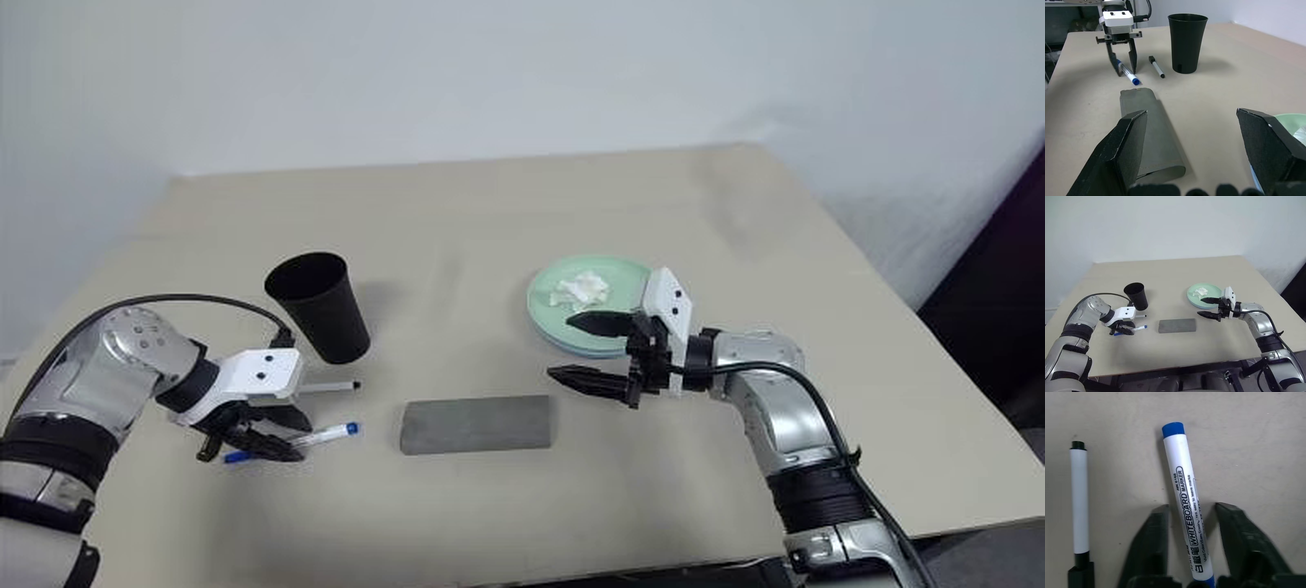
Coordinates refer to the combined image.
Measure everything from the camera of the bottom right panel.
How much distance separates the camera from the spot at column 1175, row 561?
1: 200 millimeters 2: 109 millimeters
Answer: 2
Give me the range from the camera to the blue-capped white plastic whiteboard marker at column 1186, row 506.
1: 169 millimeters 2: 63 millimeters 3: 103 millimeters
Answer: 3
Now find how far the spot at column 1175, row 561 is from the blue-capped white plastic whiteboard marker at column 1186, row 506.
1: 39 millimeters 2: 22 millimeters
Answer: 1
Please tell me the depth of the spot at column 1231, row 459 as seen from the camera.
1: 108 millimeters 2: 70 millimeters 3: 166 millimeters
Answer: 1
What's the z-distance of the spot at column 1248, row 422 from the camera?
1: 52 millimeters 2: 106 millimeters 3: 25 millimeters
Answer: 2
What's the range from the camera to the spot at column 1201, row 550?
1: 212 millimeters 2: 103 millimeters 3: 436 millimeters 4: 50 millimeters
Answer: 2
